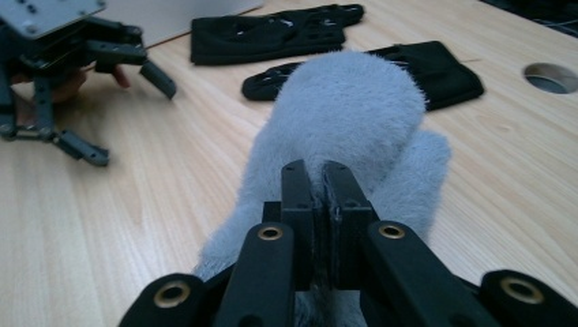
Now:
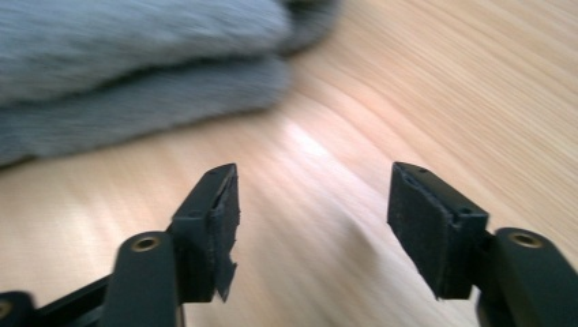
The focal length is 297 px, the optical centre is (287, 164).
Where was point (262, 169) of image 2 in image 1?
hidden
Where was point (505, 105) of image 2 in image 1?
[459, 234]
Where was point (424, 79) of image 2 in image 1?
hidden
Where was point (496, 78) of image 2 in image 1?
[457, 210]
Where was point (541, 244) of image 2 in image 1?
on the gripper
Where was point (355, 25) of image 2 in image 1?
hidden
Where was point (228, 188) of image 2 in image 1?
on the gripper
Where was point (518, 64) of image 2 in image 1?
[476, 199]
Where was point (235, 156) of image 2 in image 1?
hidden
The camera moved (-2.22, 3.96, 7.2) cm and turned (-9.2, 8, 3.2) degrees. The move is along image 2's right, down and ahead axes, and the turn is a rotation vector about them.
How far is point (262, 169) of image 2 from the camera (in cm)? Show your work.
Same point in image 1: hidden, so can't triangulate
Depth: about 13.2 cm
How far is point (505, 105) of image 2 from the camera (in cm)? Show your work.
Same point in image 1: (459, 234)
Lens distortion: small
Without the rotation = (459, 234) rotated by (9.2, -8, -3.2) degrees = (407, 174)
Parallax in x = 407 - 505 = -98 px
Pixels from centre = 407 - 287 = 120 px
Depth = (focal length * move right - pixels from centre * move ahead) / parallax = (297 * (-2.22) - 120 * 7.2) / (-98) = (-659.34 - 864) / (-98) = -1523.34 / (-98) = 15.5 cm
